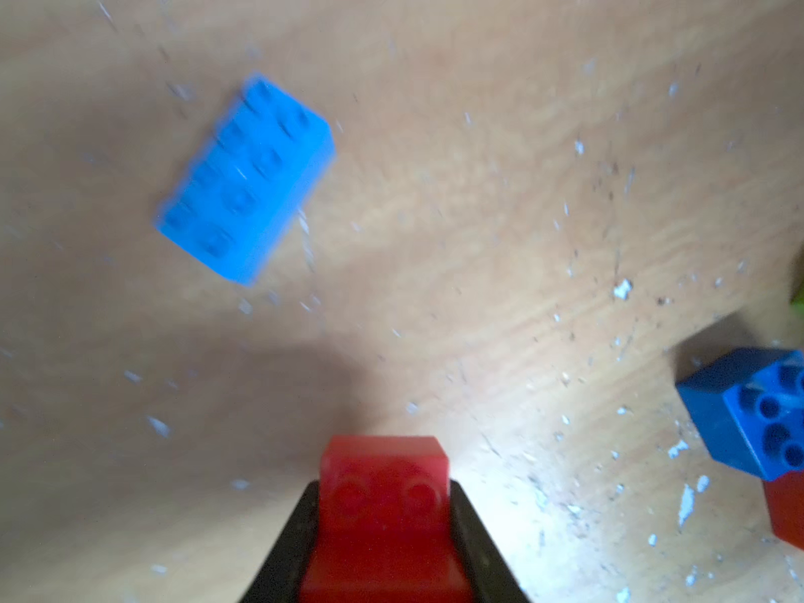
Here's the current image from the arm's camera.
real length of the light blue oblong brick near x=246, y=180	6 centimeters
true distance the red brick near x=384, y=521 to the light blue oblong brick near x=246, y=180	11 centimeters
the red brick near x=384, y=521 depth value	8 centimeters
